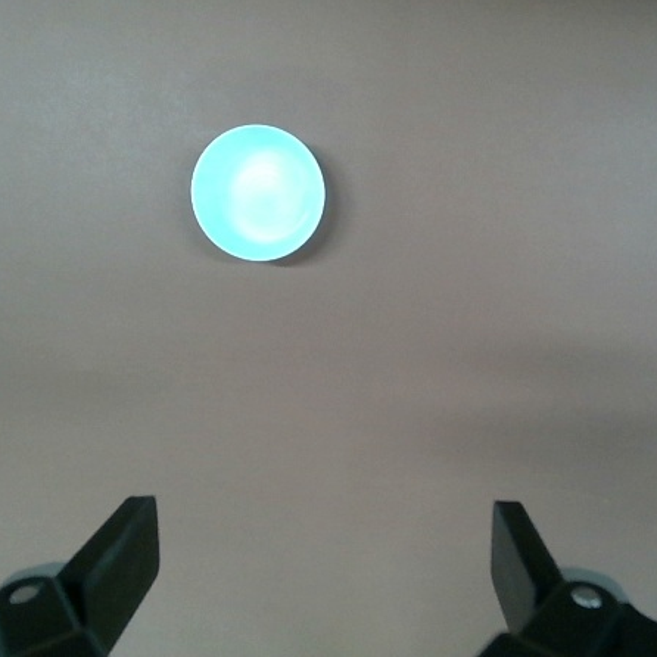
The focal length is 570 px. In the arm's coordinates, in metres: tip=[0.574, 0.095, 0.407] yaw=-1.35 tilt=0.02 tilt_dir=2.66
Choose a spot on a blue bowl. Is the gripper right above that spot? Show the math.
Blue bowl: at (258, 193)
Spot straight below the gripper: (359, 311)
Offset right in the image ≈ -0.094 m
Offset up in the image ≈ 0.114 m
Image right, in the arm's axes = (cos(yaw), sin(yaw)) = (cos(-1.35), sin(-1.35)) = (0.219, -0.976)
Image up, in the arm's axes = (-sin(yaw), cos(yaw)) = (0.976, 0.219)
Move = offset right × image right + offset up × image up = -0.094 × (0.219, -0.976) + 0.114 × (0.976, 0.219) = (0.091, 0.117) m
New position = tip + move = (0.574, 0.095) + (0.091, 0.117) = (0.665, 0.212) m
Length of the move = √(0.091² + 0.117²) = 0.148 m
Lined up (within 0.02 m)? 0.148 ≥ 0.02, so no
